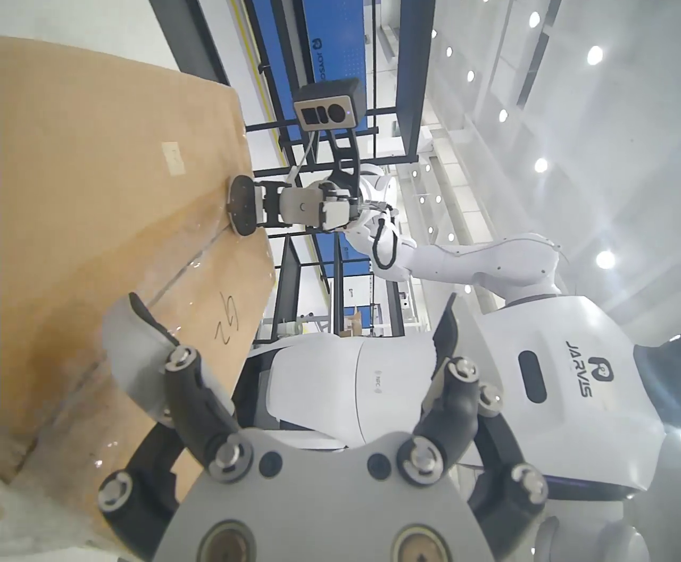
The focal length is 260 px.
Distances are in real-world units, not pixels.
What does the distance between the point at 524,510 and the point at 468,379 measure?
3.3cm

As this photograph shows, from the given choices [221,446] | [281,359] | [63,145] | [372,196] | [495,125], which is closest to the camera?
[221,446]

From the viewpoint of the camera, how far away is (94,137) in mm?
104

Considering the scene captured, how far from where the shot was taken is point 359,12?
1.946 metres

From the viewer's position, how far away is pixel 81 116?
0.321ft

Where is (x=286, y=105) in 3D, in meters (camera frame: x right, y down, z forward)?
(-0.403, -1.857, 2.570)

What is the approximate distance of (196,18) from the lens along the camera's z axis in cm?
75.7

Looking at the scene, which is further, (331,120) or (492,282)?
(492,282)

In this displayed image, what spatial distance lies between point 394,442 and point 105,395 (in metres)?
0.119

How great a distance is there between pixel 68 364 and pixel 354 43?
9.804 feet

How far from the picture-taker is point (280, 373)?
20.59 inches

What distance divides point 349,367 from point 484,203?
4888 millimetres

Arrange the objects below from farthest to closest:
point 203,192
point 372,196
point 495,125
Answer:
point 495,125 > point 372,196 > point 203,192

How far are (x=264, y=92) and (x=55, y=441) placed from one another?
3.138 metres

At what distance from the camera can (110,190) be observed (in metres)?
0.113

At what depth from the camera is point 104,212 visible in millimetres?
109

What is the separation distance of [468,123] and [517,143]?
46.03 inches

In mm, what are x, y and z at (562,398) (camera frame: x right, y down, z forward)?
(297, 142, 300)

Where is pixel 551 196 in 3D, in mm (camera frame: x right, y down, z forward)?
(3455, -1365, 3691)

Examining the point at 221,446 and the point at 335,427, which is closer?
the point at 221,446

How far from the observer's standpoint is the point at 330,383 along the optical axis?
46.8cm

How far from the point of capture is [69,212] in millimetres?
93
